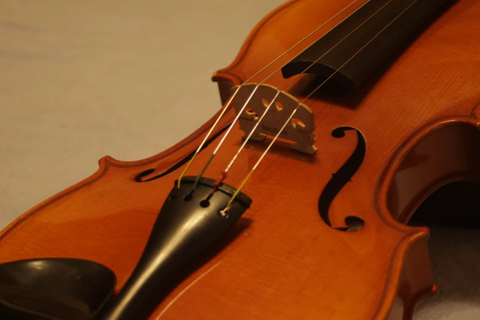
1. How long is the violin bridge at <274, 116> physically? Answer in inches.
roughly 1.8in
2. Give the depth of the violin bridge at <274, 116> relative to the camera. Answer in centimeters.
roughly 34.5cm
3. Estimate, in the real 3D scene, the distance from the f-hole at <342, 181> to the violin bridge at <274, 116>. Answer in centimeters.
roughly 4.4cm
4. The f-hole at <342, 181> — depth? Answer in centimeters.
roughly 33.1cm
